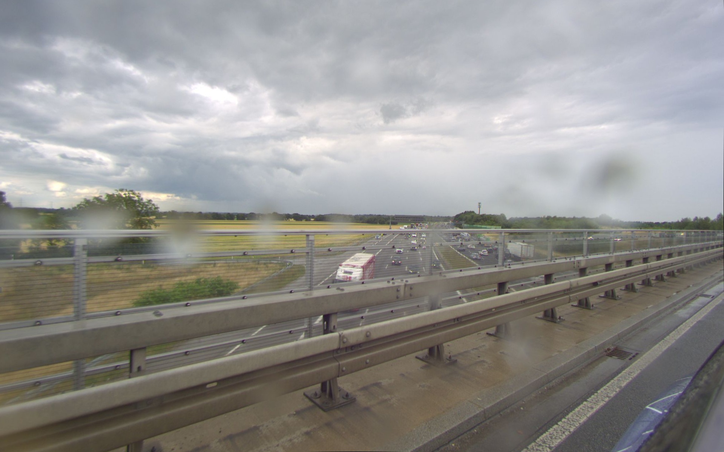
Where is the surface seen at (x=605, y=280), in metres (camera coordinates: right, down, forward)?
(3.96, 0.91, 5.96)

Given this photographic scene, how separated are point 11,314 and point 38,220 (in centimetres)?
4323

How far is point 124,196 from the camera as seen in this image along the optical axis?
7127cm

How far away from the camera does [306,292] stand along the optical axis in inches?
1720

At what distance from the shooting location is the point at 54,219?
69.9 m

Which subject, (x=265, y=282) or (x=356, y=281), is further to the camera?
(x=265, y=282)

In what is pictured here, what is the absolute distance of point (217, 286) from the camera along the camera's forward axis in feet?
133

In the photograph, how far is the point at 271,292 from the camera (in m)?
43.3

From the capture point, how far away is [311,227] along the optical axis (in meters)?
3.91

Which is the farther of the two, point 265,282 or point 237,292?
point 265,282

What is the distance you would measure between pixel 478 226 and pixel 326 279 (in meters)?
47.8

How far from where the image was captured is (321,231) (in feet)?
13.3

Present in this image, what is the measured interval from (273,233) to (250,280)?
165ft

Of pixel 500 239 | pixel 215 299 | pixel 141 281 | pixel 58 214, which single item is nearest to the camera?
pixel 500 239

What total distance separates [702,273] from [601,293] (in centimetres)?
687

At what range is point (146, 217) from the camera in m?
71.7

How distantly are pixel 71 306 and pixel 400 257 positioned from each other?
4387 cm

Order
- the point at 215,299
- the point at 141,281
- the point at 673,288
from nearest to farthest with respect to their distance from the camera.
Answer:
the point at 673,288
the point at 215,299
the point at 141,281

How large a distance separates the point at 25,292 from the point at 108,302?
14.2 m

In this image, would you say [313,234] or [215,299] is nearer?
[313,234]

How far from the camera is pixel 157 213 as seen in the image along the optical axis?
249 ft

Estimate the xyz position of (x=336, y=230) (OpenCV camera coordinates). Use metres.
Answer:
(-0.23, 0.10, 4.17)

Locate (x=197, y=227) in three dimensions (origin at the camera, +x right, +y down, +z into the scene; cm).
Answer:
(-136, 5, 319)
